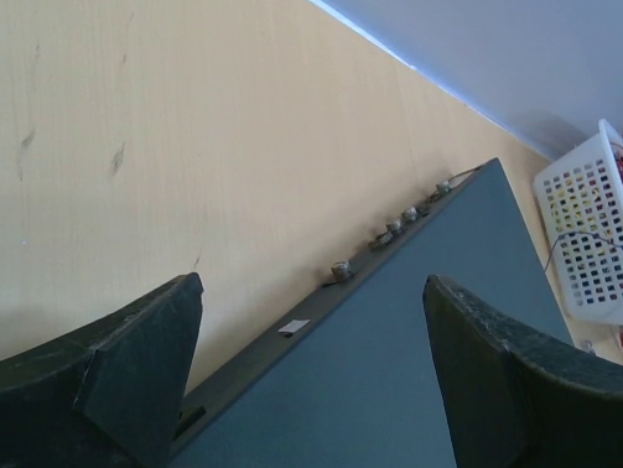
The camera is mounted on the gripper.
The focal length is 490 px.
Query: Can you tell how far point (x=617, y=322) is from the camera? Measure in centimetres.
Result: About 54.0 cm.
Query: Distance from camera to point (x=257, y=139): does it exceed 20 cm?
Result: Yes.
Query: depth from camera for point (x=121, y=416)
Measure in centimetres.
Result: The camera is 9.6 cm from point (x=121, y=416).
